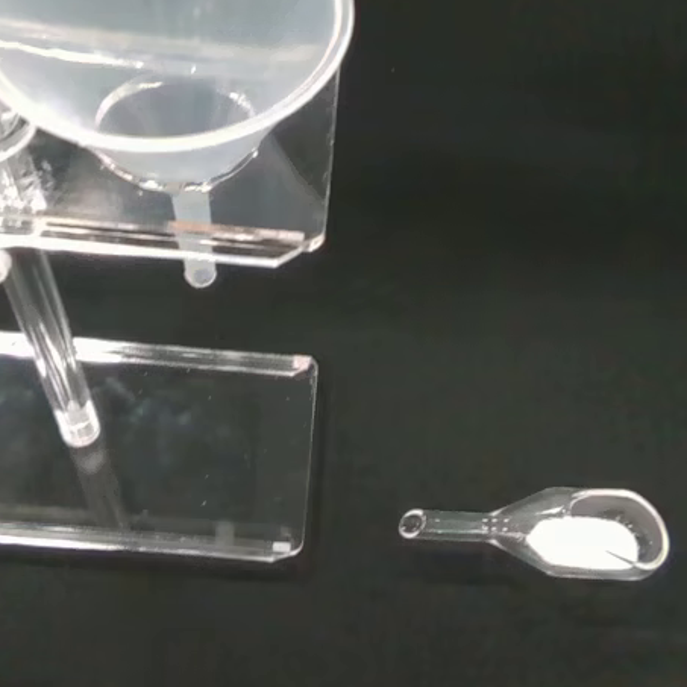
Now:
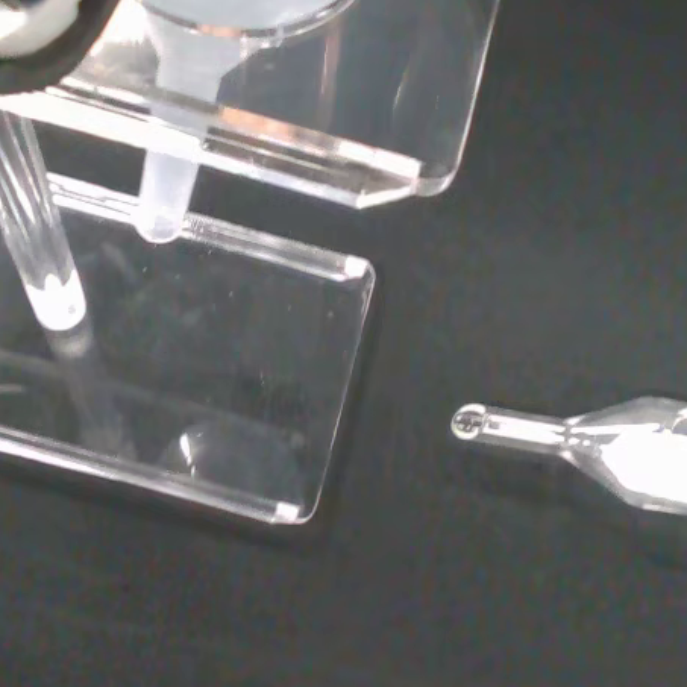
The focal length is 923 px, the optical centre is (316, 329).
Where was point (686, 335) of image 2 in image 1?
[583, 438]
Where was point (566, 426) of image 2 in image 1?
[489, 518]
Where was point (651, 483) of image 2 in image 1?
[567, 557]
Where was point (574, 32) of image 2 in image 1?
[463, 214]
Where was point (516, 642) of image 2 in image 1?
out of view
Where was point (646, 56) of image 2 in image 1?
[523, 225]
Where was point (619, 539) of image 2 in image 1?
[548, 610]
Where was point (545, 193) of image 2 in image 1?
[455, 339]
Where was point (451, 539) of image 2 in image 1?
[409, 626]
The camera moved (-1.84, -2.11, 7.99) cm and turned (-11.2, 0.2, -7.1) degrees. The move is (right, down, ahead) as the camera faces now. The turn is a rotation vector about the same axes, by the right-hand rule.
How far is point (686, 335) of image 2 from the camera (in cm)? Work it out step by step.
In image 1: (583, 438)
Lens distortion: small
Without the rotation = (583, 438) rotated by (11.2, -0.2, 7.1) degrees = (573, 289)
Shift in x = 573 - 686 = -113 px
Pixels from centre = 573 - 316 = 257 px
Depth = (focal length * move right - pixels from centre * move ahead) / shift = (923 * (-1.84) - 257 * 7.99) / (-113) = (-1698.32 - 2053.43) / (-113) = -3751.75 / (-113) = 33.2 cm
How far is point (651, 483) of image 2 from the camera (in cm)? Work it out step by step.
In image 1: (567, 557)
Lens distortion: small
Without the rotation = (567, 557) rotated by (11.2, -0.2, 7.1) degrees = (538, 400)
Shift in x = 538 - 651 = -113 px
Pixels from centre = 538 - 316 = 222 px
Depth = (focal length * move right - pixels from centre * move ahead) / shift = (923 * (-1.84) - 222 * 7.99) / (-113) = (-1698.32 - 1773.78) / (-113) = -3472.1 / (-113) = 30.7 cm
